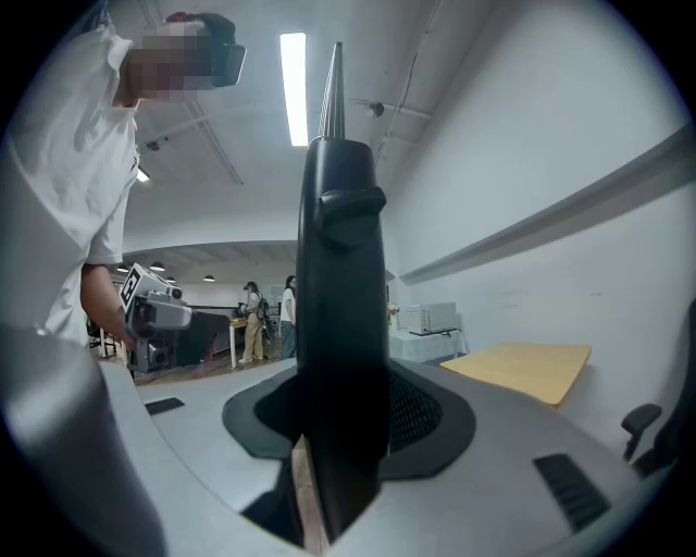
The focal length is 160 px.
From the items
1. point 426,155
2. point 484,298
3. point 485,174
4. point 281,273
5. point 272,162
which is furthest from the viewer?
point 281,273

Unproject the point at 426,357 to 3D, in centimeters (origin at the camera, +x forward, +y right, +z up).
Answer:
(126.5, 67.1, -68.6)

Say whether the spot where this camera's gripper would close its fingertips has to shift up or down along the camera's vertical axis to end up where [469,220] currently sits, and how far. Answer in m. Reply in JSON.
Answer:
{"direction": "up", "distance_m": 0.572}

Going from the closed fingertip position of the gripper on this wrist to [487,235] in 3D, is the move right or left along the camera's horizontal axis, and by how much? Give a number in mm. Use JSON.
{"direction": "right", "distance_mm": 1110}

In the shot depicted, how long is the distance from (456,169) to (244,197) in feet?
11.487

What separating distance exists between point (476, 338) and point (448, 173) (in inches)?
65.83

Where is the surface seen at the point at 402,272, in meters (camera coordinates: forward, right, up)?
(2.701, 0.907, 0.097)

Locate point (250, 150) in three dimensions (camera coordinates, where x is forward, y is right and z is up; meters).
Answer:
(2.000, -1.581, 2.047)

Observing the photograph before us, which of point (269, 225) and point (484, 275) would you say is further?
point (269, 225)

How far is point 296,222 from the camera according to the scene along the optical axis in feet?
9.369

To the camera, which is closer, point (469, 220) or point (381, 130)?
point (469, 220)

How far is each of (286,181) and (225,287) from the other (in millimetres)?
4045

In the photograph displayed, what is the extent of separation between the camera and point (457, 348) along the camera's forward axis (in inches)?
52.60

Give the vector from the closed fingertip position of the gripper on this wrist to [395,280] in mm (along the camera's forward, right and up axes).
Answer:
(2875, 860, 18)

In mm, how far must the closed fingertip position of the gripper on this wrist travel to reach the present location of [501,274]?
1533

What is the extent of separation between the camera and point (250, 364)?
2439mm

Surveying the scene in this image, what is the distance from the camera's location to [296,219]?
286.4 centimetres

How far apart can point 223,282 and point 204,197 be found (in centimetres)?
303.0

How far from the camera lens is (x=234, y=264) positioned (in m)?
4.904

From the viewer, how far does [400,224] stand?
267.6 centimetres

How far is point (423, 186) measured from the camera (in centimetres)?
187.1

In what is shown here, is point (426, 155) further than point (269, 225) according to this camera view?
No

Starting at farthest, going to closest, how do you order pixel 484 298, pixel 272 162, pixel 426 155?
pixel 272 162 → pixel 426 155 → pixel 484 298

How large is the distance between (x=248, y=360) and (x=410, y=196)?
399.4 cm

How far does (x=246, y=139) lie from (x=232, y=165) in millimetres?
685

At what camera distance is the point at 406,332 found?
1.613m

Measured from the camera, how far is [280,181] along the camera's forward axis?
2798 millimetres
